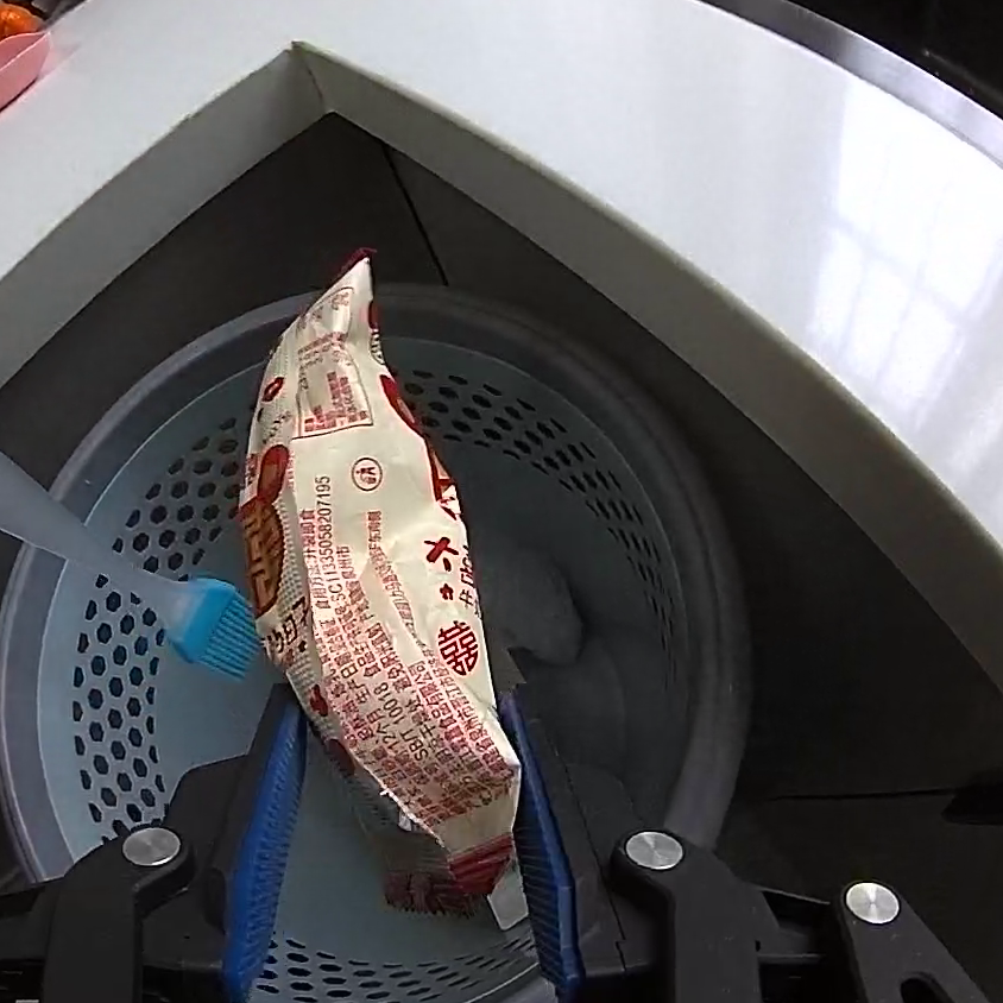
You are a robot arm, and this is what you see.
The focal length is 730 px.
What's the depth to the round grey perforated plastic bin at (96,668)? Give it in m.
roughly 0.296 m

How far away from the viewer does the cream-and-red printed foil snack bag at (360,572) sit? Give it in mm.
roughly 111 mm

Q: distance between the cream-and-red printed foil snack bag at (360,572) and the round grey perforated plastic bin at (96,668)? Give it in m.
roughly 0.230 m

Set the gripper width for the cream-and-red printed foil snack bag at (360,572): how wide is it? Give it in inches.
roughly 1.4 in

